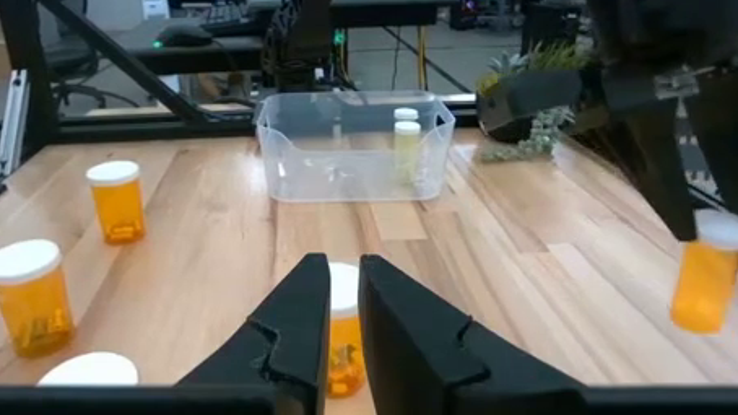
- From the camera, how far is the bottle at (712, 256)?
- 9.9 inches
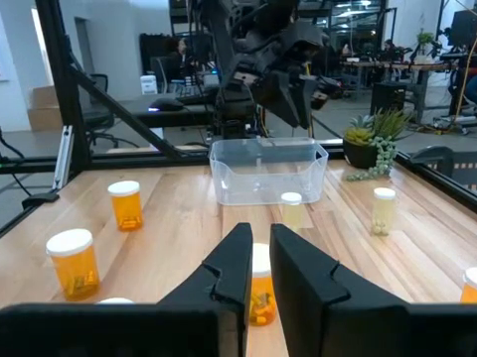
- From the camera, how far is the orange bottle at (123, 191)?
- 18.2 inches
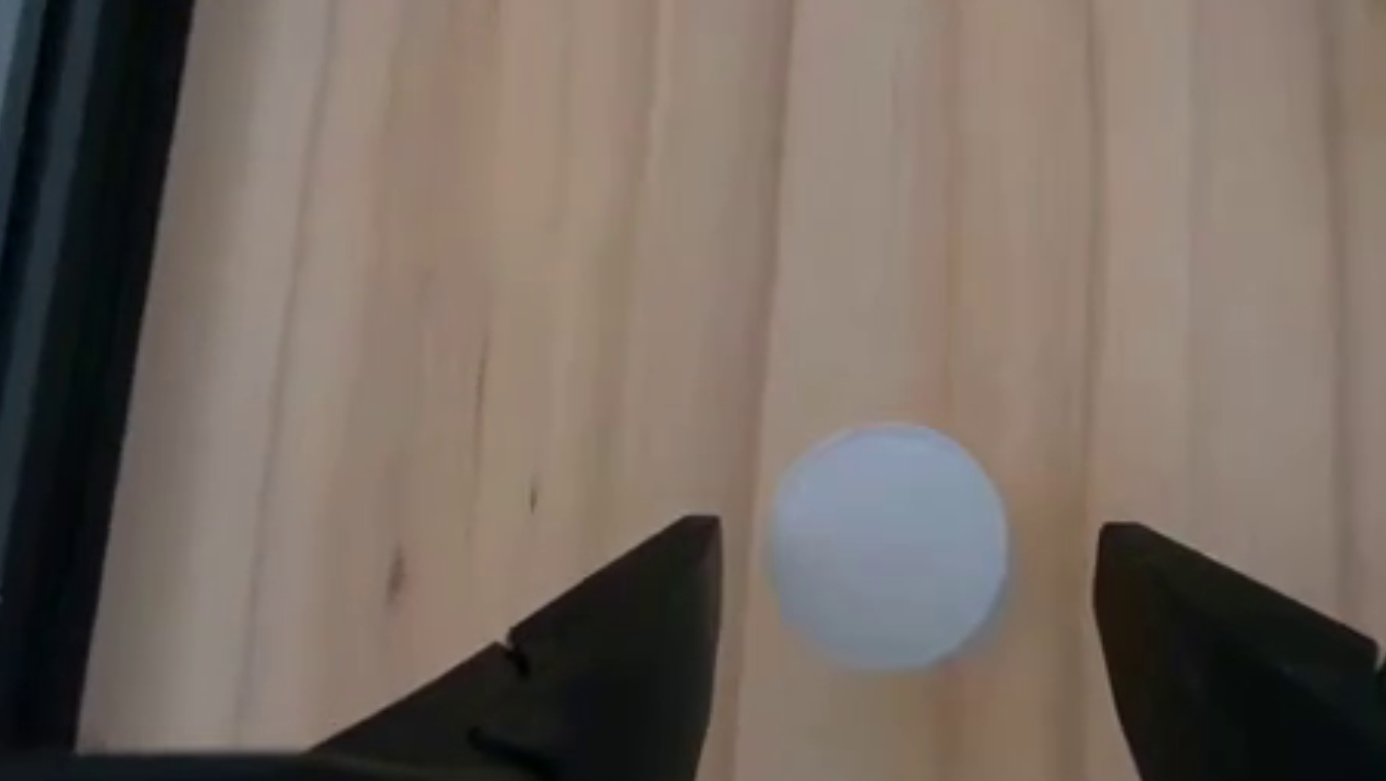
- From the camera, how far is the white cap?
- 4.0 inches
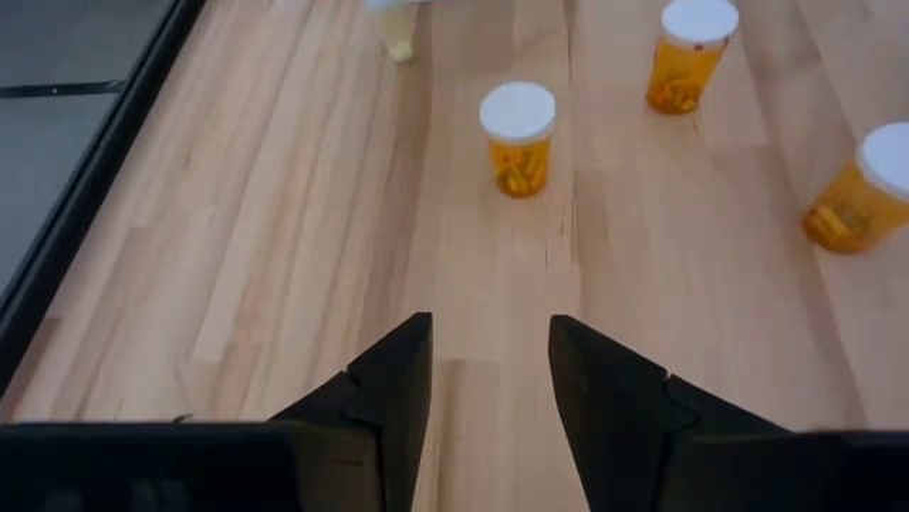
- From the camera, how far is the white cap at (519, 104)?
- 11.0 inches
